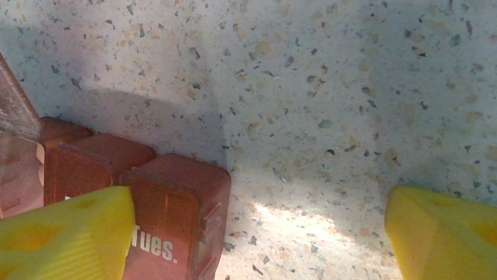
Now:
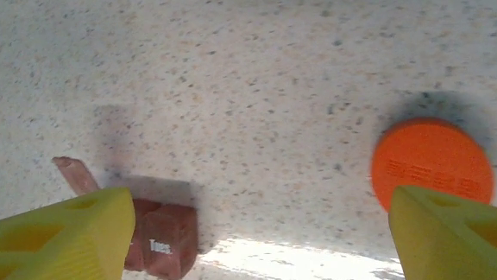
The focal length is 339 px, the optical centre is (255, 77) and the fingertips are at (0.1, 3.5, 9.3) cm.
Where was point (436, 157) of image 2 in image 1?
out of view
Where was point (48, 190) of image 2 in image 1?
out of view
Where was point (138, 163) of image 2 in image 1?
[118, 64]
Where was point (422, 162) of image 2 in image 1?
out of view
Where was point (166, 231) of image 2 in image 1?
[169, 213]
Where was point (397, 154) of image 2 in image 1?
out of view
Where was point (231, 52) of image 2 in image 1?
out of view
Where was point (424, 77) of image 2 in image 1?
out of view
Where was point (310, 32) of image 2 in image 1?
out of view
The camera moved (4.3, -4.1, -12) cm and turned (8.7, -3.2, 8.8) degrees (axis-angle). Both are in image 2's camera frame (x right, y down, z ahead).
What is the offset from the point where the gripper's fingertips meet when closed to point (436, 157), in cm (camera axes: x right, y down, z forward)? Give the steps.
In image 1: out of view, so can't triangulate
Depth by eye ~ 14.8 cm
Right of the camera = (x - centre x) * depth / focal length = (436 - 255) * 14.8 / 339 = 7.9 cm
Down from the camera = (y - centre y) * depth / focal length = (157 - 77) * 14.8 / 339 = 3.5 cm
Offset = (right, down, depth) - fingertips = (7.9, 3.5, 14.8) - (0.1, 3.5, 9.3) = (7.8, 0.0, 5.5) cm
Would closing now pinch that exact spot? no
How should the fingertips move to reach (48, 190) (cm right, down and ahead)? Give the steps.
In image 1: out of view, so can't triangulate
Depth by eye ~ 28.1 cm
Right of the camera ~ -17.4 cm
Down from the camera ~ 9.5 cm
Offset = (right, down, depth) - fingertips = (-17.4, 9.5, 28.1) - (0.1, 3.5, 9.3) = (-17.5, 6.0, 18.8) cm
Would closing now pinch that exact spot? no
